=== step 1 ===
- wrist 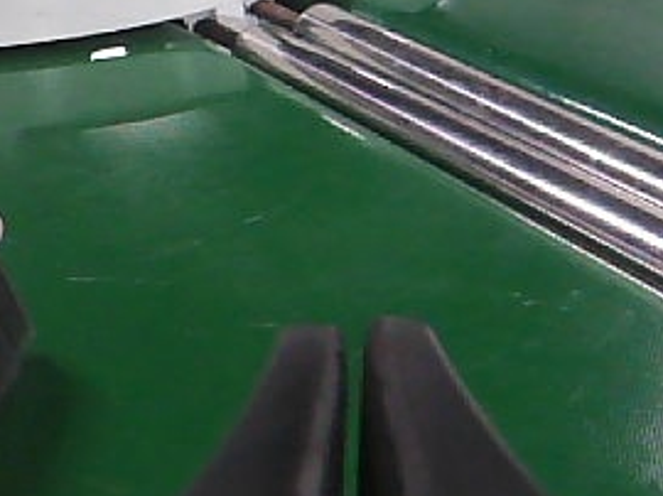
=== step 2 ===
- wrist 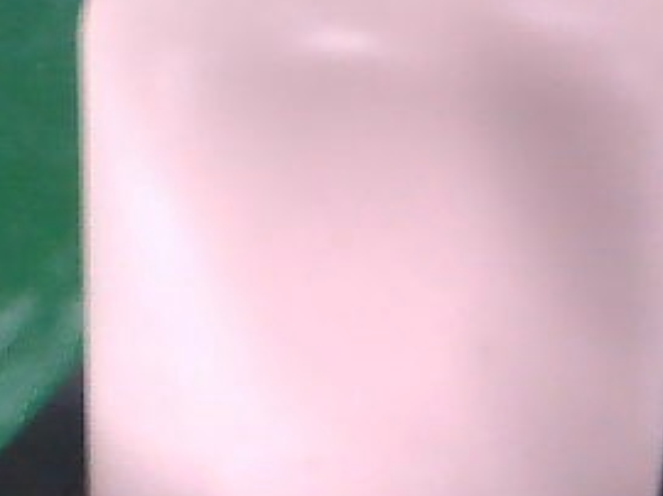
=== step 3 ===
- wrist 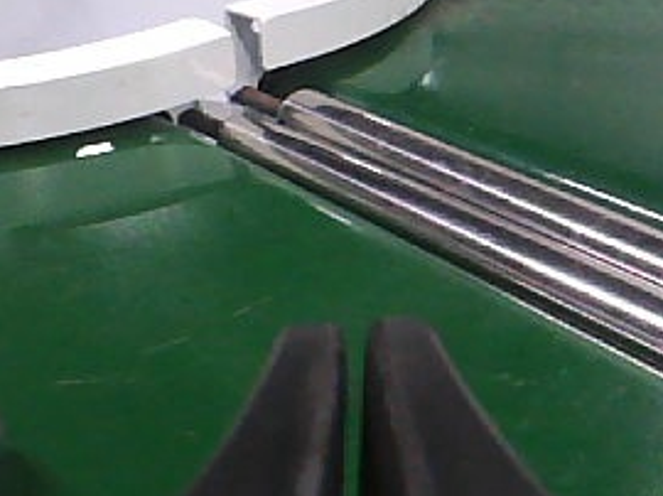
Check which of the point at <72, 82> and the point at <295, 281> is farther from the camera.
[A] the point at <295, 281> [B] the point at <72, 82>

[B]

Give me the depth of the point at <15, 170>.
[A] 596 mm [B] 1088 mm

[A]

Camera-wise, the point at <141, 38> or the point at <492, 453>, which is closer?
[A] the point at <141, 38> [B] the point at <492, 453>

[B]

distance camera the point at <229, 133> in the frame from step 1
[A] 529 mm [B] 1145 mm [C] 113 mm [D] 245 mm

[A]

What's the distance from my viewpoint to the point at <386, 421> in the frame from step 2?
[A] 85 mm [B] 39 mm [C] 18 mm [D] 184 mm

[A]

